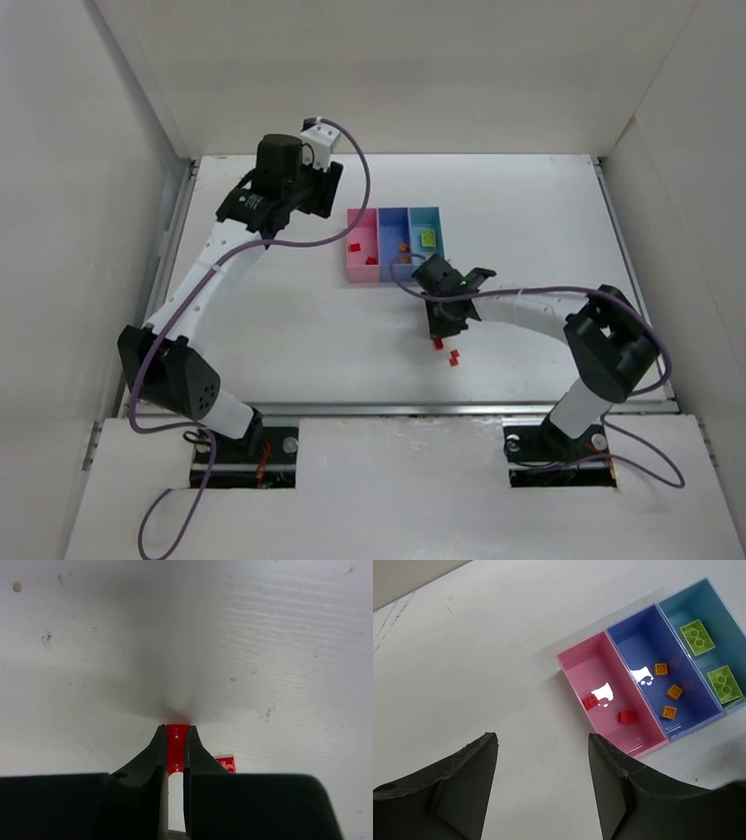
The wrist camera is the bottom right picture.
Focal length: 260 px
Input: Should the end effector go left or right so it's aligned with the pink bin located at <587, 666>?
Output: Right.
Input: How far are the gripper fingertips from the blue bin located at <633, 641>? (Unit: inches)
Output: 12.6 inches.
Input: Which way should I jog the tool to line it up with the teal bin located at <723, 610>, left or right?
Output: Right.
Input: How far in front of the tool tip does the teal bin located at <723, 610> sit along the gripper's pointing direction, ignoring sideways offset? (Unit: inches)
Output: 9.2 inches.
